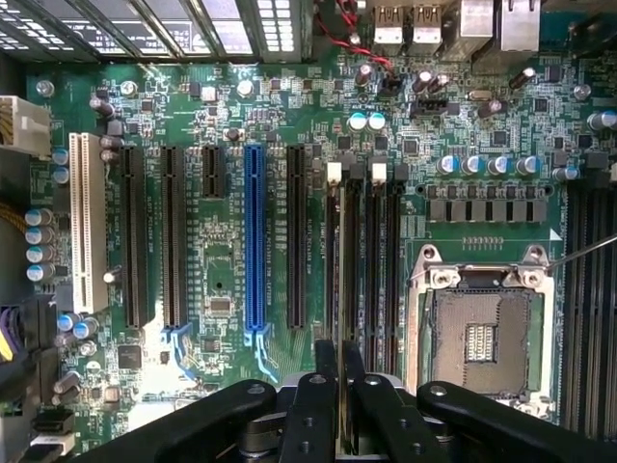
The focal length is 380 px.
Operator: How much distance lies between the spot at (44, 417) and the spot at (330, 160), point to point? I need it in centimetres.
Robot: Approx. 19.6 centimetres.
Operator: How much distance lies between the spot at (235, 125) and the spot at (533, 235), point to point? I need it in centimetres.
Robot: Approx. 16.3 centimetres.
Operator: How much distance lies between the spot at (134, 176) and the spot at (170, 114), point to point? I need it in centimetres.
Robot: Approx. 3.7 centimetres.
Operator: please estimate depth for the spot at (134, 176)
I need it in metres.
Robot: Approx. 0.182 metres.
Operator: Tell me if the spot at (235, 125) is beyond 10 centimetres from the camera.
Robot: Yes.
